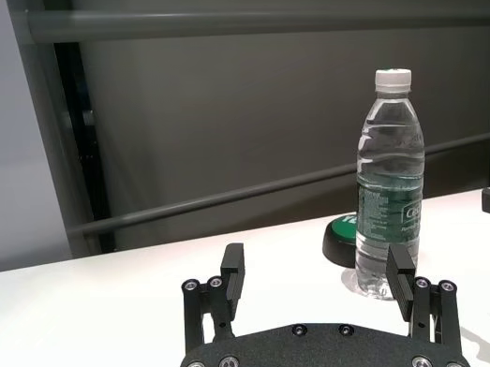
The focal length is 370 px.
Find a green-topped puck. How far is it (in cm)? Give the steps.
Position in the image: (340, 232)
Opposite edges: (339, 217), (339, 265)
Size in the image = 265 - 217 = 48 px
True size ≈ 5.9 cm
Distance = focal length · true size / size in the image = 370 · 5.9 / 48 = 45.5 cm
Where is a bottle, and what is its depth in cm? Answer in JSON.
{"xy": [390, 145], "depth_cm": 32.6}
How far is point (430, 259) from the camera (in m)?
0.436
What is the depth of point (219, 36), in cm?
85.1
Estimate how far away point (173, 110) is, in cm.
84.5
